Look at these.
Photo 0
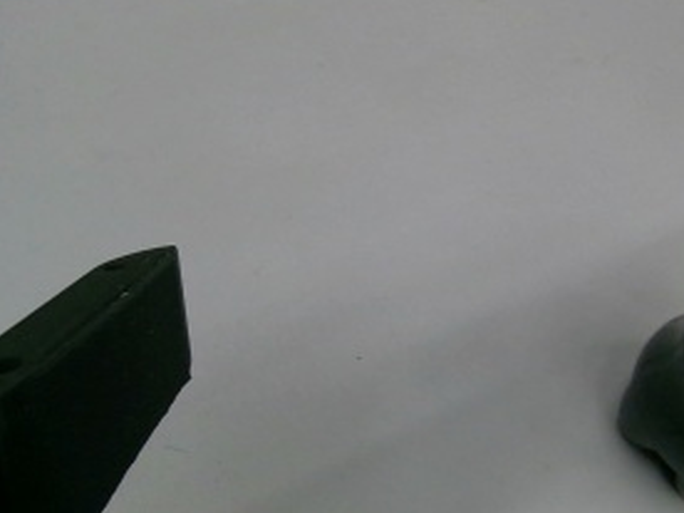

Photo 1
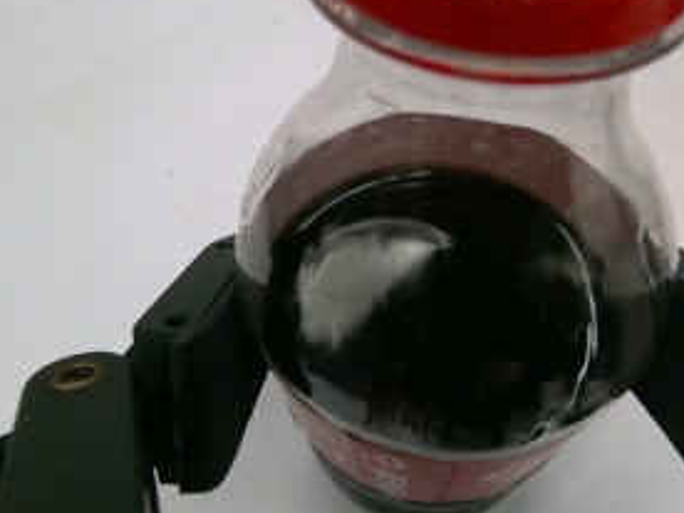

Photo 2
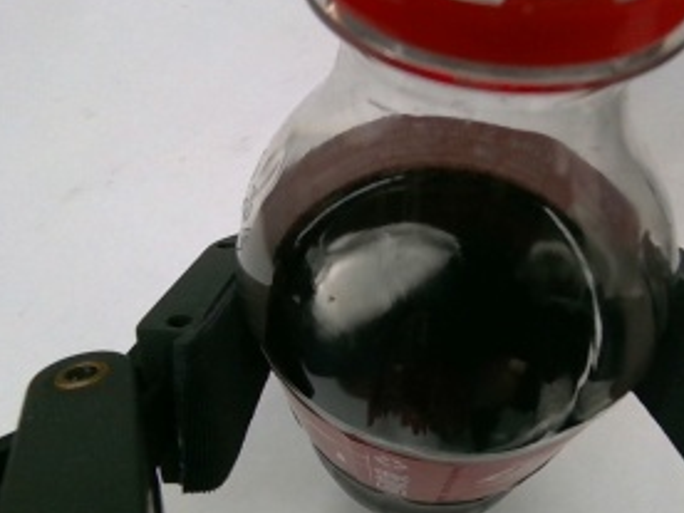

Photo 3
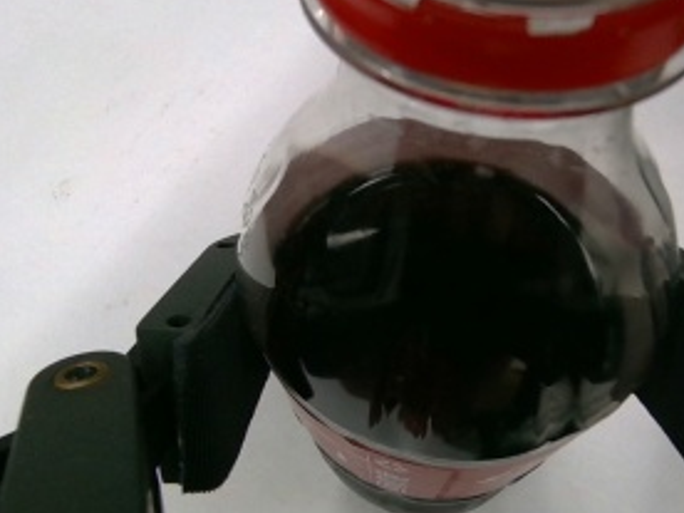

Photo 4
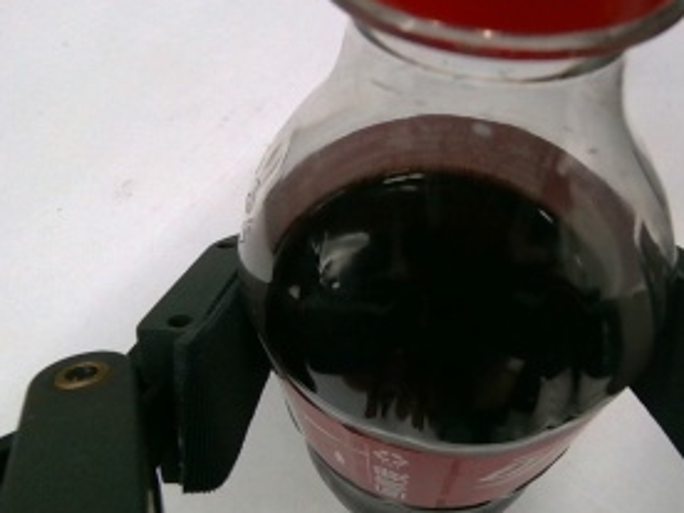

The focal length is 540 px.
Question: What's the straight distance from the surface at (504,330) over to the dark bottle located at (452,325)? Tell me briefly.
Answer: Looks like 0.7 cm.

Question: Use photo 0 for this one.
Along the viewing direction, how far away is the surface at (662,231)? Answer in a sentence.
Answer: The depth is 23.3 cm.

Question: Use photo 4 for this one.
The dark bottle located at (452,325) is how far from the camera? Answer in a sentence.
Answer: The dark bottle located at (452,325) sits about 7.0 cm away.

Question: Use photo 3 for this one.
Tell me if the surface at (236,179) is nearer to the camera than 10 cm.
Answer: nope

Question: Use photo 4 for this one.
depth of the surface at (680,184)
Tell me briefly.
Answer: 24.0 cm or so.

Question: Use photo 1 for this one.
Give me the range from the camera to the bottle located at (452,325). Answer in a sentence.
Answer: I'd say 6.4 cm.

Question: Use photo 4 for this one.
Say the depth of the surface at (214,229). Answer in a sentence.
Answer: It's 24.1 cm away.

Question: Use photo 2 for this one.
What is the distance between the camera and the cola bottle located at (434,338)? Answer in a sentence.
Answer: The depth is 6.3 cm.

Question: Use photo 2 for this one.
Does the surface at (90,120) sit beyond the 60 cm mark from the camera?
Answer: nope

